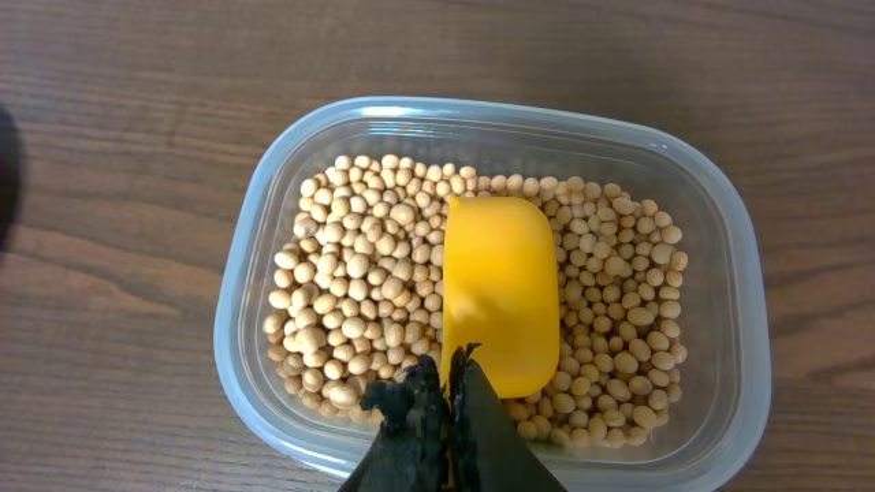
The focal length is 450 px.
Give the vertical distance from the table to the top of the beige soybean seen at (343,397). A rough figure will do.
It reaches 6 cm.

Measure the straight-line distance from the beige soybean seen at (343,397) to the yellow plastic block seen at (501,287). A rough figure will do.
Roughly 6 cm.

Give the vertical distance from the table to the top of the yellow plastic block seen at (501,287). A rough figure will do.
Its top is 8 cm up.

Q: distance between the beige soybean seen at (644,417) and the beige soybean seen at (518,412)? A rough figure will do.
About 4 cm.

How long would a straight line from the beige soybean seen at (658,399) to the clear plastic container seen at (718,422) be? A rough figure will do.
I get 2 cm.

